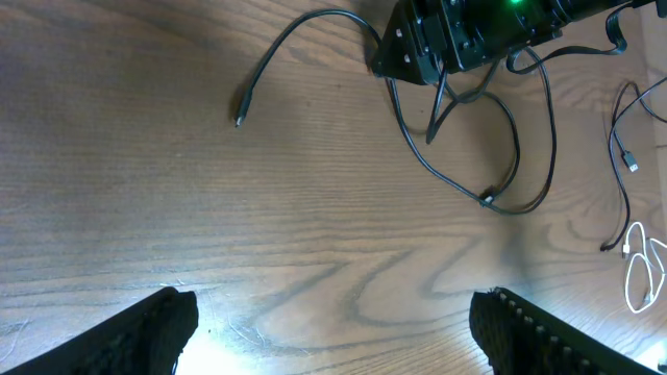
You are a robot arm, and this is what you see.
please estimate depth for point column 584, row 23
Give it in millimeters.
604 mm
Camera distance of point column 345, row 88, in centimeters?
32.4 cm
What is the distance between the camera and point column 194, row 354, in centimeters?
24.1 cm
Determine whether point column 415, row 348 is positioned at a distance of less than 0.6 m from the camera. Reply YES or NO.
YES
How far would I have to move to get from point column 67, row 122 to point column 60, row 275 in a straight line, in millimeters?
95 mm
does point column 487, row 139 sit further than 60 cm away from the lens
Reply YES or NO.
NO
